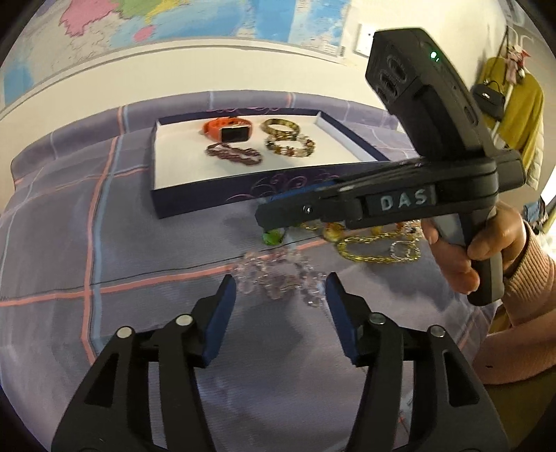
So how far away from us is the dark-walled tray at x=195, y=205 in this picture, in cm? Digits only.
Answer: 17.8
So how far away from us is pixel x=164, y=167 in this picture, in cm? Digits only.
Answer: 21.3
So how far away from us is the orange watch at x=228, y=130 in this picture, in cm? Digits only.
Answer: 25.8
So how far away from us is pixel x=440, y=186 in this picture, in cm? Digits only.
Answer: 6.6
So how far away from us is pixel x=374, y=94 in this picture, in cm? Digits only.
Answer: 49.0
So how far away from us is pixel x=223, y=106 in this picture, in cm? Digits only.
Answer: 34.8
